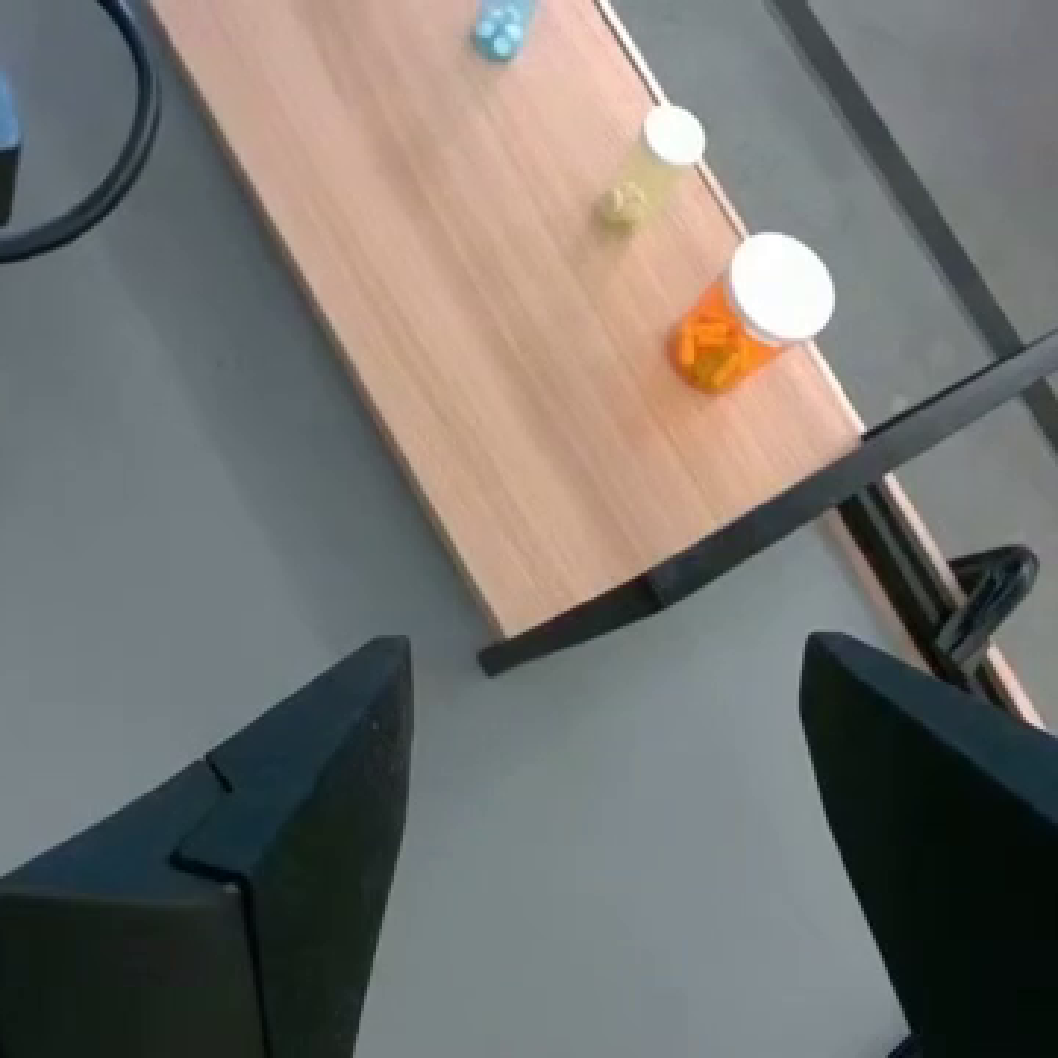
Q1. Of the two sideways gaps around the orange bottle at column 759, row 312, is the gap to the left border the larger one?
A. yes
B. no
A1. A

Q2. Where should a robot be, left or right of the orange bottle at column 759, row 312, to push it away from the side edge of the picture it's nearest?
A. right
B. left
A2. A

